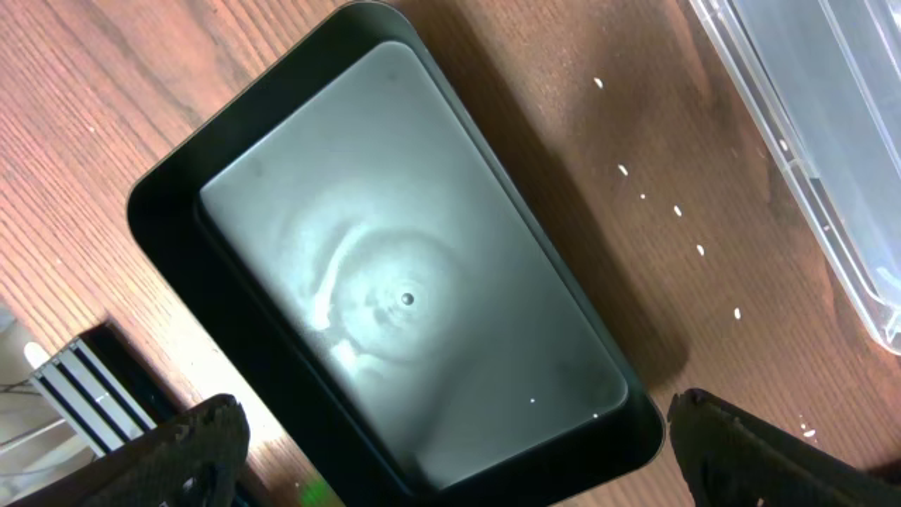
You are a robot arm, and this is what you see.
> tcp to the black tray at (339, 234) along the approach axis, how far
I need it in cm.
17.7 centimetres.
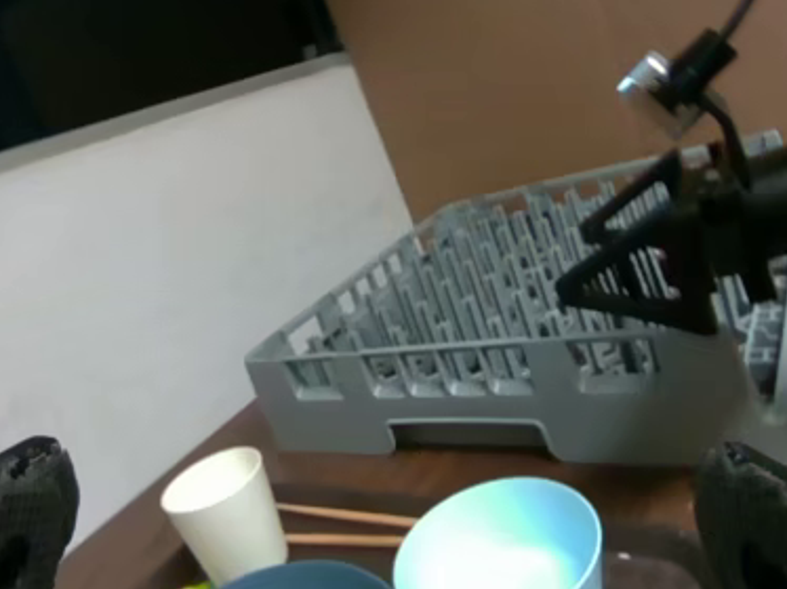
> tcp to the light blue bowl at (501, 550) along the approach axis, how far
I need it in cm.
23.0 centimetres.
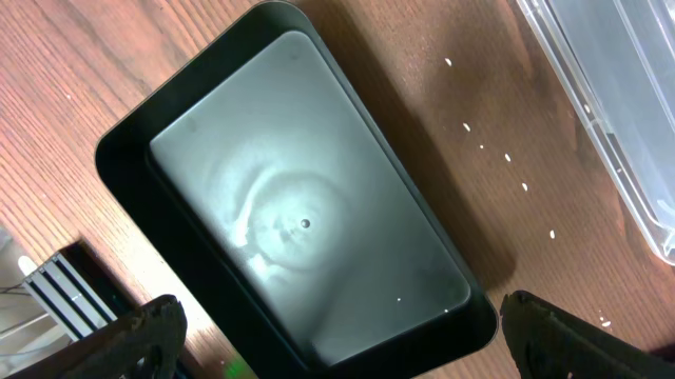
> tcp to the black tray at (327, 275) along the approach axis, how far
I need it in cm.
15.3 centimetres.
